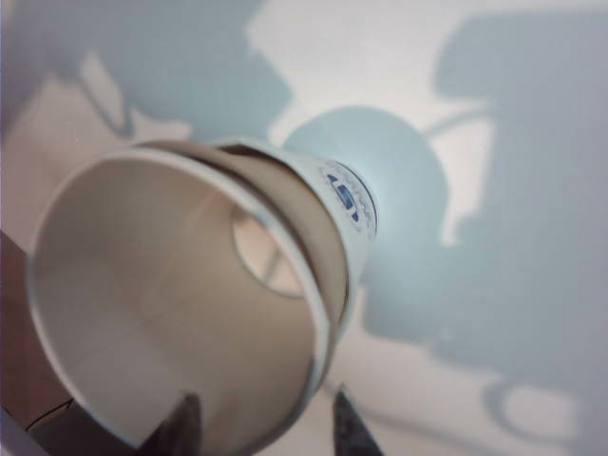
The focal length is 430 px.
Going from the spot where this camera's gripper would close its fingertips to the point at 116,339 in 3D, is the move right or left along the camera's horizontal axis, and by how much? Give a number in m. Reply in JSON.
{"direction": "left", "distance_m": 0.044}

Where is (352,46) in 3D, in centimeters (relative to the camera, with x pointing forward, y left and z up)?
(18.0, -1.8, 7.5)

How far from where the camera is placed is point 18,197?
0.886 ft

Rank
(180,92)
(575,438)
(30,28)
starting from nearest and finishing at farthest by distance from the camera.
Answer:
(575,438) → (180,92) → (30,28)

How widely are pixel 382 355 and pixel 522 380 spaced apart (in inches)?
2.34

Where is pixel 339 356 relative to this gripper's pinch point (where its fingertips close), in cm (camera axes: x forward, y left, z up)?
(11.7, -2.4, -2.7)

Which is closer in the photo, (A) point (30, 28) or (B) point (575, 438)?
(B) point (575, 438)

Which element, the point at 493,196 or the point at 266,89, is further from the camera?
the point at 266,89

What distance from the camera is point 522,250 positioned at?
173mm

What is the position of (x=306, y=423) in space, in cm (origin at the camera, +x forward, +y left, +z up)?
(22.8, 0.2, -10.3)

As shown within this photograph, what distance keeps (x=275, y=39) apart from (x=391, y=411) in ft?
0.594

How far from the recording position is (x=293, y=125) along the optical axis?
0.644 ft

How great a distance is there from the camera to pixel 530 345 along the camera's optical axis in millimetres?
180

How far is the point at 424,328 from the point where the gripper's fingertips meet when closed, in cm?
11.6

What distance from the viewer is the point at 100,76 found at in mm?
229

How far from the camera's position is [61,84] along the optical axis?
23.9 cm

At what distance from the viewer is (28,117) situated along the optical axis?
25.3 centimetres

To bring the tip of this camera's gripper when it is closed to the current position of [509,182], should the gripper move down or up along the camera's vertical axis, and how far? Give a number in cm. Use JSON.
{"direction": "up", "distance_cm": 5.4}

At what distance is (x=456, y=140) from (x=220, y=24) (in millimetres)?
118

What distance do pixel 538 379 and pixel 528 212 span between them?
71mm

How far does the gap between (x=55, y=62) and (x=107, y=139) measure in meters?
0.052

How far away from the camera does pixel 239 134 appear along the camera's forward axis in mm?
207

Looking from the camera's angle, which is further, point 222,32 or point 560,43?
point 222,32

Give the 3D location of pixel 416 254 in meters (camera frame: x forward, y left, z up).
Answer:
(0.188, -0.047, -0.012)

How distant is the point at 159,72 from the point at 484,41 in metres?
0.150

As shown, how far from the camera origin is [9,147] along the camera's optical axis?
0.264m

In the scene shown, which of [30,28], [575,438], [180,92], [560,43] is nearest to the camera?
[560,43]
